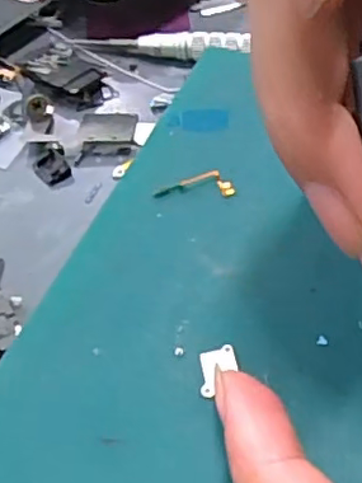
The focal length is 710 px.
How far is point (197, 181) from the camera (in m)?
0.21
